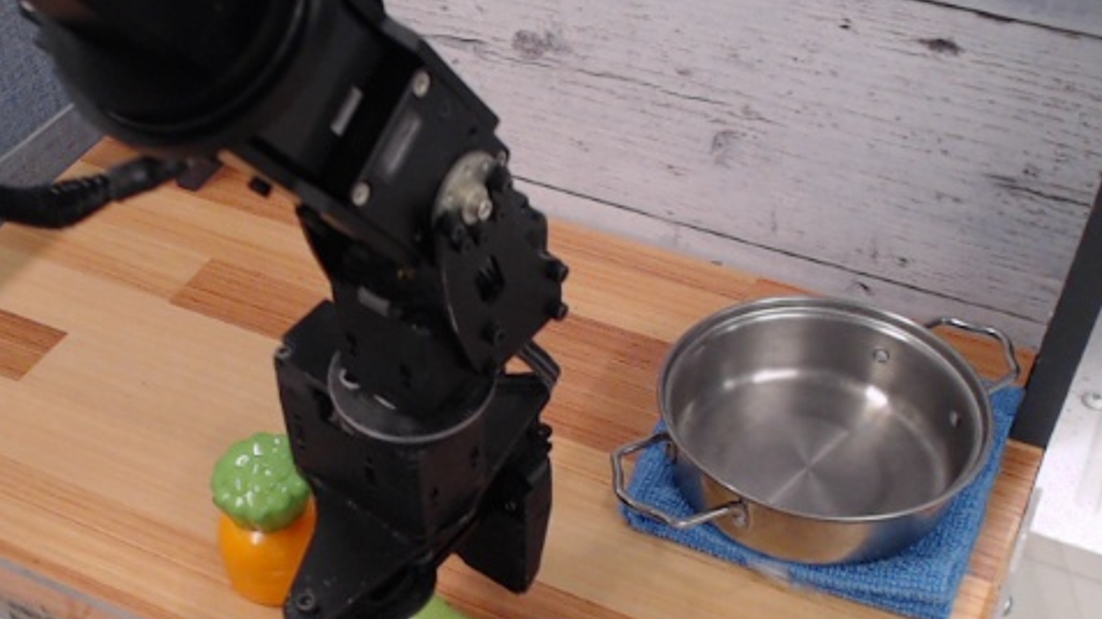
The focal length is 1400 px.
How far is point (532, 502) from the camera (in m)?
0.394
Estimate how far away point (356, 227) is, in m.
0.254
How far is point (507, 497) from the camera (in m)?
0.395
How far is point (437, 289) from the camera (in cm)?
30.3
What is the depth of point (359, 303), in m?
0.309
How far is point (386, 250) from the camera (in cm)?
26.6
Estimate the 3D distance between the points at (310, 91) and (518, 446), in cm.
17.4
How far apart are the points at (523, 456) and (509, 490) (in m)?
0.010
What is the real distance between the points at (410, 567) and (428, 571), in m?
0.009
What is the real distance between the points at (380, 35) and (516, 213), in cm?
5.9
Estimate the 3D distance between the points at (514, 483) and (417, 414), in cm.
7.5
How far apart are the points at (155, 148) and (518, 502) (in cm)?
20.0
